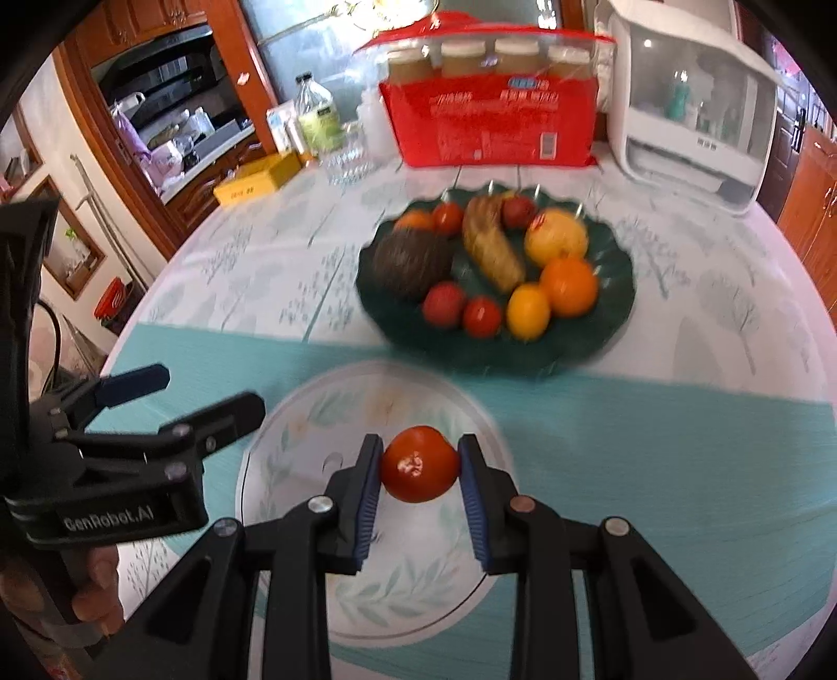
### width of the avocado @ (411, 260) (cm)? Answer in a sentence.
The avocado @ (411, 260) measures 6.0cm across.

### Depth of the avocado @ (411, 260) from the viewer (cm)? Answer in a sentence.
The camera sees the avocado @ (411, 260) at a depth of 22.4cm.

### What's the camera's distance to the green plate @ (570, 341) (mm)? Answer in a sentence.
From the viewpoint of this photo, the green plate @ (570, 341) is 207mm away.

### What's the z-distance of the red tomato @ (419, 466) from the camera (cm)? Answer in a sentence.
The estimated depth of the red tomato @ (419, 466) from the camera is 10.4cm.

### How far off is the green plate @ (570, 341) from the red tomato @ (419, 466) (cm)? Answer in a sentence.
The green plate @ (570, 341) lies at a distance from the red tomato @ (419, 466) of about 15.6cm.

